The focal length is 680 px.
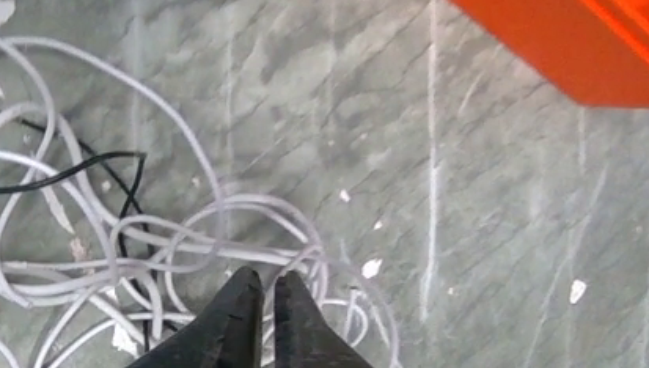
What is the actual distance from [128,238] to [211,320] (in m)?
0.10

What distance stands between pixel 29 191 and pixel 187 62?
58 mm

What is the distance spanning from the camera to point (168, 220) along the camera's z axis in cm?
20.1

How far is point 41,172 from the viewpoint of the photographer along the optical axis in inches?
7.16

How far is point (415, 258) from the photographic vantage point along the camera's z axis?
0.814 feet

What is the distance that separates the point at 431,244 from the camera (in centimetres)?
25.1

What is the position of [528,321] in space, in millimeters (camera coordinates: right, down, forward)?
(84, 57, 281)

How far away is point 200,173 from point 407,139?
7.6 centimetres

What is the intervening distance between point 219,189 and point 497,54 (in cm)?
11.7

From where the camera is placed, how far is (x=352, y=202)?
0.761ft

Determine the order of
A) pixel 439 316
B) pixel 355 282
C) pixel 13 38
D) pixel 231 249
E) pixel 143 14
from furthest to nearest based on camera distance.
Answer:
pixel 439 316
pixel 355 282
pixel 231 249
pixel 143 14
pixel 13 38

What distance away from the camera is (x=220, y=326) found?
4.04 inches

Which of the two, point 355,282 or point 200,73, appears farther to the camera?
point 355,282

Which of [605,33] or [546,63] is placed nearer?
[605,33]

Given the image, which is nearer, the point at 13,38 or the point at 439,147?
the point at 13,38

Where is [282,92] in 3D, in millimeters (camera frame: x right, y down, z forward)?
(-14, -29, 214)

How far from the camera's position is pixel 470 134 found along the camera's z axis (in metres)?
0.25

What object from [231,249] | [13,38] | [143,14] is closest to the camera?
[13,38]

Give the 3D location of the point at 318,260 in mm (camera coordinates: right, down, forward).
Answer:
(-2, 26, 227)

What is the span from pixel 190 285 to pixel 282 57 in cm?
7.6

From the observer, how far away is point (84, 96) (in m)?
0.18

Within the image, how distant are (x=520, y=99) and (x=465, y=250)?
0.201 feet

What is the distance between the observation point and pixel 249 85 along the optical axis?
0.684 feet
